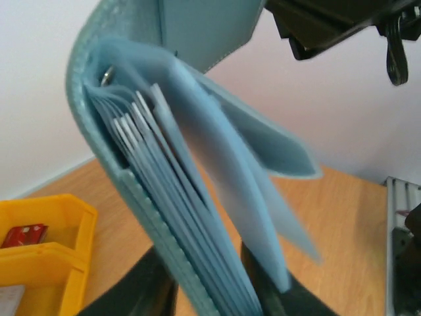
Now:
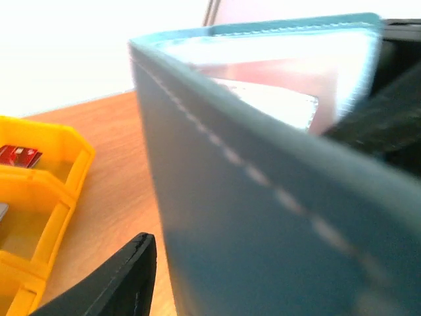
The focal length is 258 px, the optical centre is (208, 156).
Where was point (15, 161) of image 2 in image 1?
[24, 240]
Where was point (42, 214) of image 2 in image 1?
[58, 286]
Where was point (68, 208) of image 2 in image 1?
[82, 272]
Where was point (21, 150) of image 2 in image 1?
[28, 228]
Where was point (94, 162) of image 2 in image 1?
[99, 222]
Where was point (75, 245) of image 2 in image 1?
hidden
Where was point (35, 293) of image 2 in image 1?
out of view
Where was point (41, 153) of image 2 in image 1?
[47, 226]
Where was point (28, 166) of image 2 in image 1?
[37, 241]
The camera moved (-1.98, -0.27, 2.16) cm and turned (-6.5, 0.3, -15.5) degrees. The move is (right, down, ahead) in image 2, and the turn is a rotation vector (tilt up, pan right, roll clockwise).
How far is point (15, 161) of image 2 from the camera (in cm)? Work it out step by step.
Match in image 1: (24, 240)
Lens distortion: small
With the camera's turn undone = (24, 240) rotated by (6.5, -0.3, 15.5) degrees = (14, 158)
Shift in y = 158 - 161 = -3 px, too small to triangulate
Depth by eye ≈ 42.7 cm
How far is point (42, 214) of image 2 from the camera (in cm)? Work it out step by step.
Match in image 1: (58, 286)
Lens distortion: small
With the camera's turn undone = (58, 286) rotated by (6.5, -0.3, 15.5) degrees = (38, 209)
Shift in y = 209 - 214 = -5 px, too small to triangulate
Depth by eye ≈ 39.2 cm
